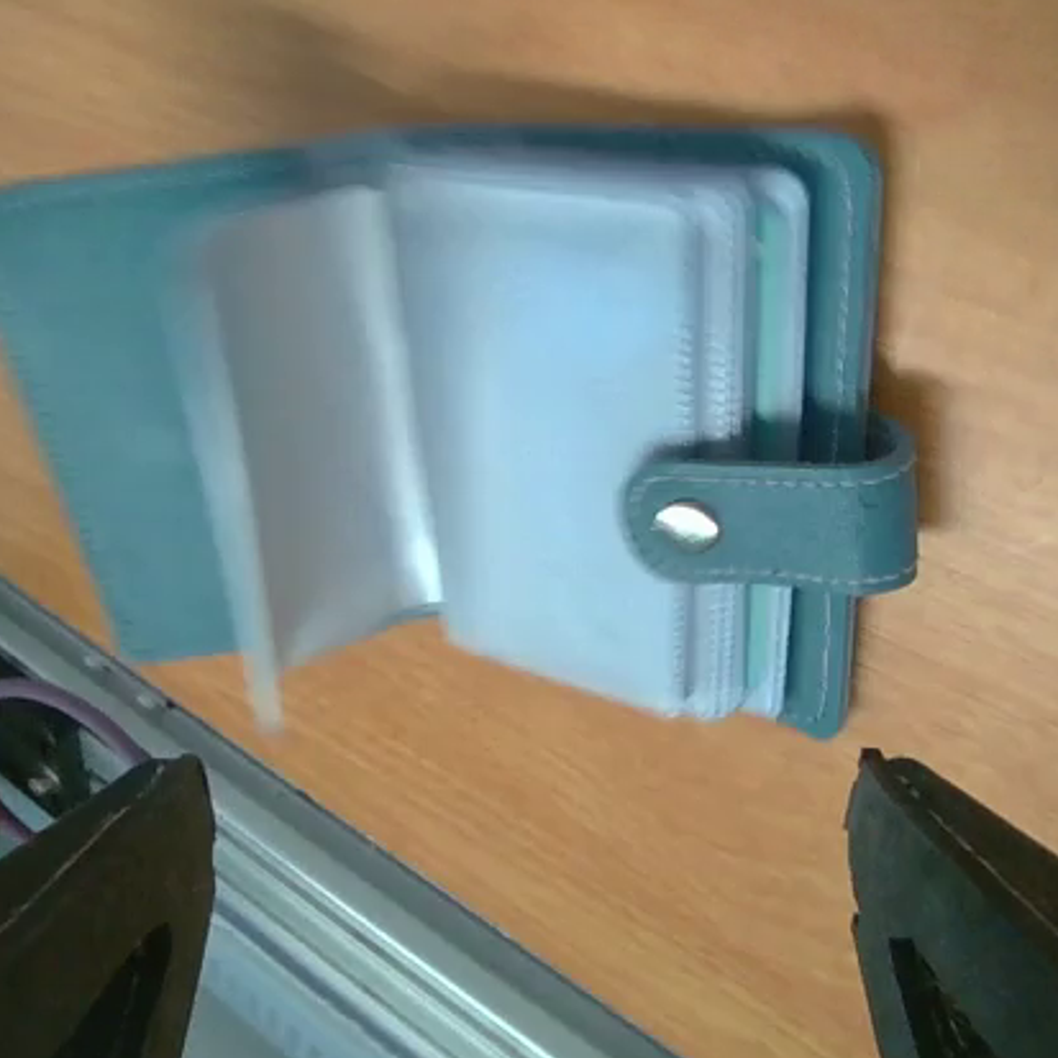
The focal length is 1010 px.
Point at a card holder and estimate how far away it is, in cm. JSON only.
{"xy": [311, 421], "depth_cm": 17.1}
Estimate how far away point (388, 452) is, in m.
0.183
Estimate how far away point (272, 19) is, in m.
0.180
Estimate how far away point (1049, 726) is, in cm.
15.4
